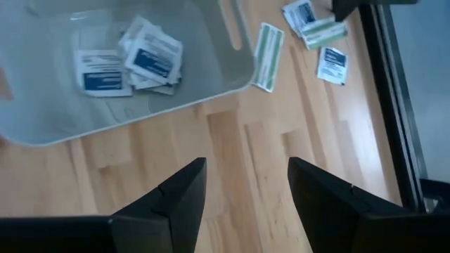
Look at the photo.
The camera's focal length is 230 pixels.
**Question:** To be placed on the grey bin at (50, 114), does the stray packet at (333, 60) have to go down or up in the frame?
**Answer:** Down

**Question:** right or left: where does the stray packet have to go to get to the grey bin at (50, 114)?
**Answer:** Left

**Question:** Does the stray packet have to move farther from or closer to the camera to get to the grey bin at (50, 114)?
**Answer:** Closer

